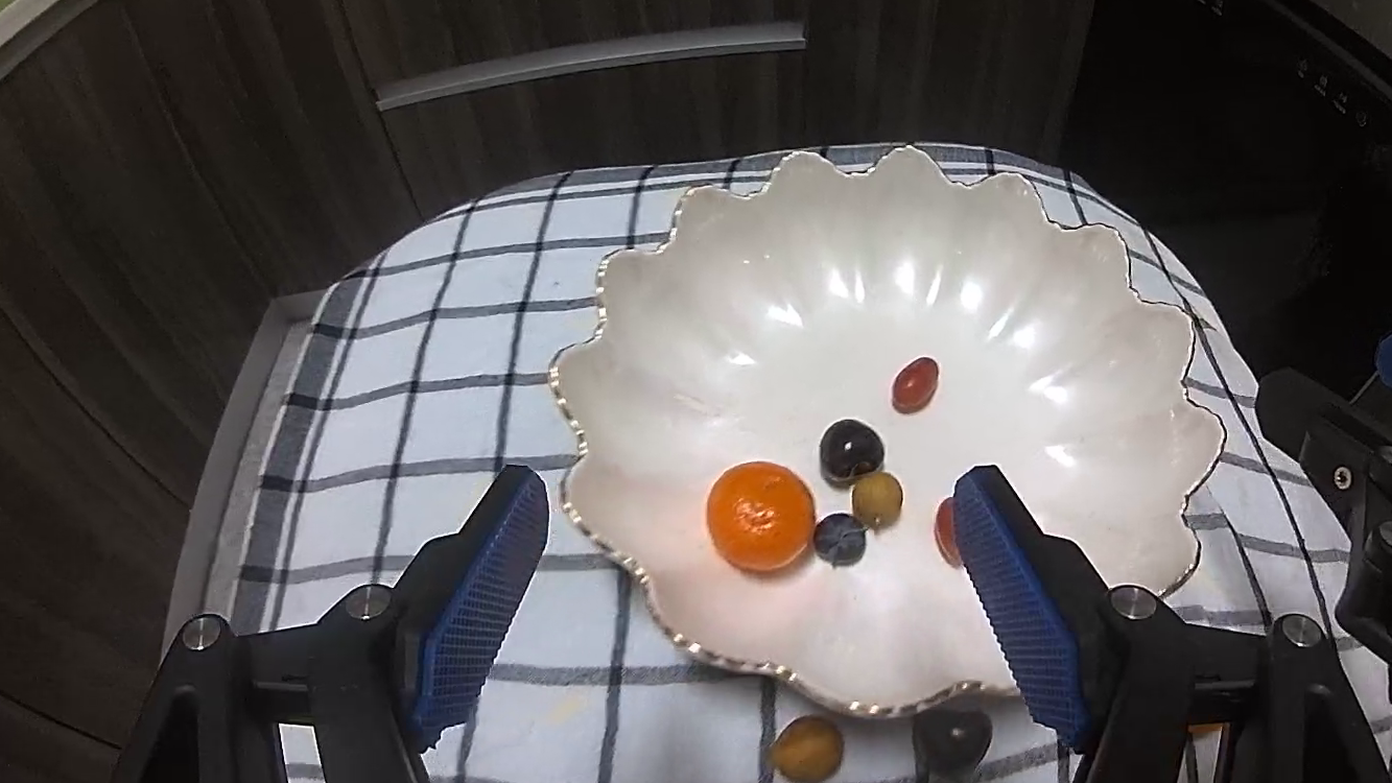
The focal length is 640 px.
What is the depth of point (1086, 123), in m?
0.803
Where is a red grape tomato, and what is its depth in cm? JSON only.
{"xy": [916, 382], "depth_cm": 29.6}
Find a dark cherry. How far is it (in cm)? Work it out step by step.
Position in the image: (852, 449)
Edge pixels: (819, 467), (877, 434)
Span in the image = √((877 − 819)² + (467 − 434)²) = 67 px
Real span ≈ 2.9 cm
Distance from the camera = focal length × real span ÷ span in the image = 640 × 2.9 ÷ 67 = 27.7 cm
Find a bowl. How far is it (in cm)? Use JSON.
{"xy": [862, 285], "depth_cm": 35.1}
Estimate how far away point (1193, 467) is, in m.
0.211
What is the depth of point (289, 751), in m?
0.179
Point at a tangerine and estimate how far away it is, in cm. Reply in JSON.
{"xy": [761, 516], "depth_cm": 23.3}
